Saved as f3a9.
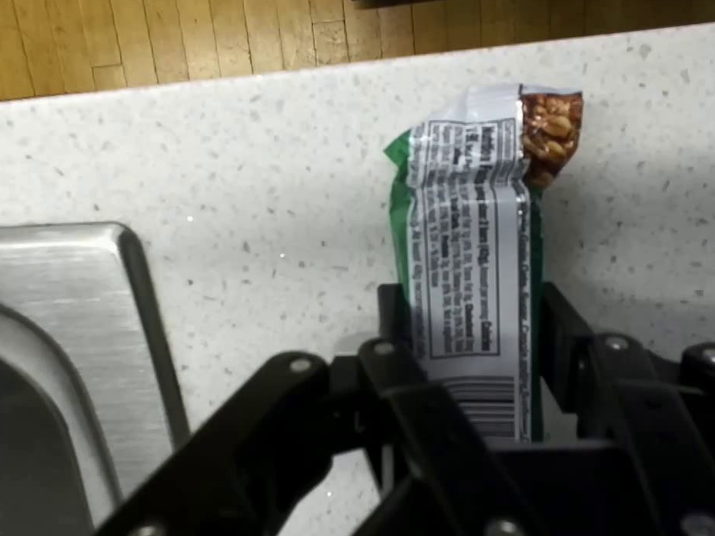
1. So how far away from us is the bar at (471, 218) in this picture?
0.146 metres
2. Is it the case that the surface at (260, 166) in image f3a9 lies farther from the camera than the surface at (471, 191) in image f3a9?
Yes
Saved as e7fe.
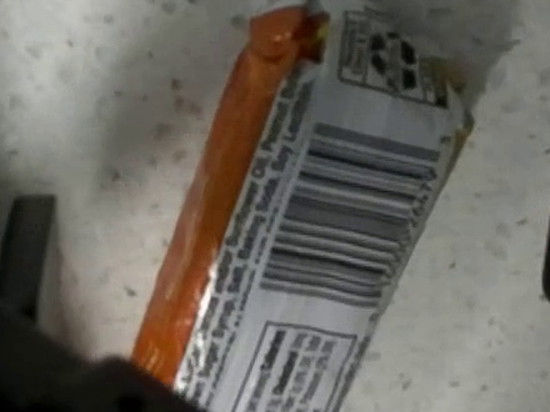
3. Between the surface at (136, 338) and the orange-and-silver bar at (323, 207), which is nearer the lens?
The orange-and-silver bar at (323, 207)
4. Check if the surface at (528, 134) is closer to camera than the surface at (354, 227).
No
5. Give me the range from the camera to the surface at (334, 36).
0.157 metres
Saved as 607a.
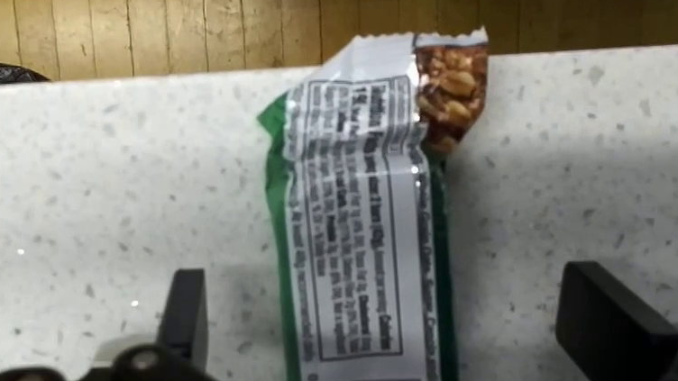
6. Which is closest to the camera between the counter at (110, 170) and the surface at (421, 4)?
The counter at (110, 170)
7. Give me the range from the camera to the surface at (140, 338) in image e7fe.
0.187 metres
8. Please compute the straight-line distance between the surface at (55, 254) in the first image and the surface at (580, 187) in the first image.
0.176 metres
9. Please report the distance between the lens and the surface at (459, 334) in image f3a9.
0.153 metres
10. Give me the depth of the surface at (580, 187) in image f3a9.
0.179 metres
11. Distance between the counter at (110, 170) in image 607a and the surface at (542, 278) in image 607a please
0.115 metres
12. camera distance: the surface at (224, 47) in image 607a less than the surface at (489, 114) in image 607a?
No
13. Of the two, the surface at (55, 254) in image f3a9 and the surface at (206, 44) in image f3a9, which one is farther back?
The surface at (206, 44) in image f3a9
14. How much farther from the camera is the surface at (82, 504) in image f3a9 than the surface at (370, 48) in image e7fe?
0.069 metres
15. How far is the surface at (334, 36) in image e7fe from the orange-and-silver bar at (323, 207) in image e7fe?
0.030 metres
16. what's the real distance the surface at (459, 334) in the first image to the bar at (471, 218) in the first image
0.032 metres
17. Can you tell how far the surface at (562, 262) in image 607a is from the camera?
0.177 metres
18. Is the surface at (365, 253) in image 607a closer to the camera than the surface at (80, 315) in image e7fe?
Yes
